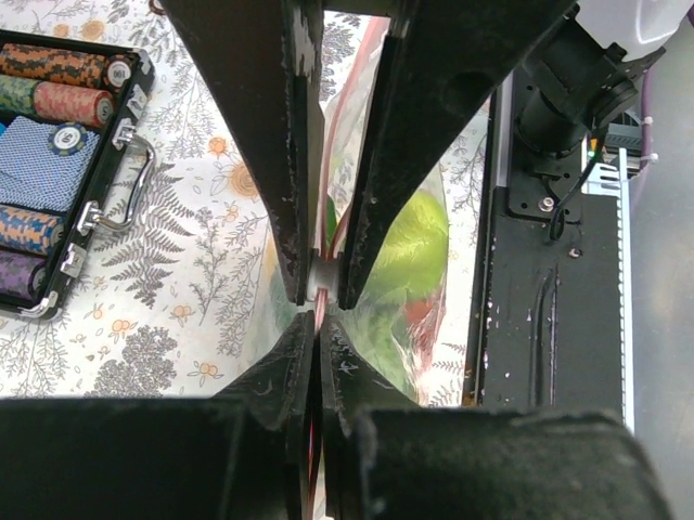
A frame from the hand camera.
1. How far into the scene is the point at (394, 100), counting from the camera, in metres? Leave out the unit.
0.074
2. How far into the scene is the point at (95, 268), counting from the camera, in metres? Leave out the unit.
0.449
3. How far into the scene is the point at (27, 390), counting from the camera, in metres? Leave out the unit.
0.410
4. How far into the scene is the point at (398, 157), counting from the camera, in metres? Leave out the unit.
0.085
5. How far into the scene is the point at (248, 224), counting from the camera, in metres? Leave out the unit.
0.466
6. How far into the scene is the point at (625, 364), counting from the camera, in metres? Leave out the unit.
0.422
